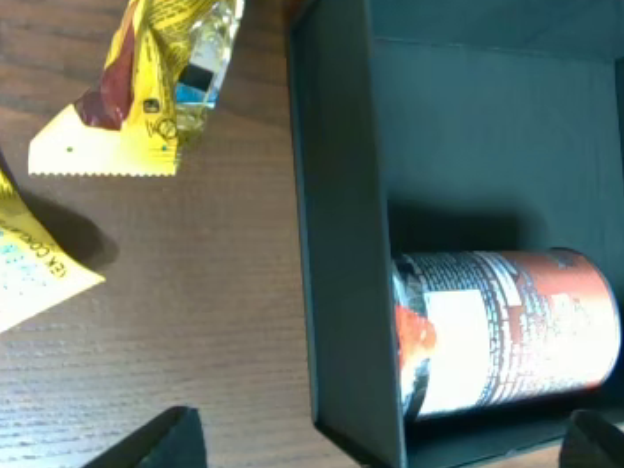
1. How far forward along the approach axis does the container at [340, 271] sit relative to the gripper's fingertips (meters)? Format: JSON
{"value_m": 0.122}
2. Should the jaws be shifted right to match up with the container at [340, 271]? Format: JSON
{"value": false}
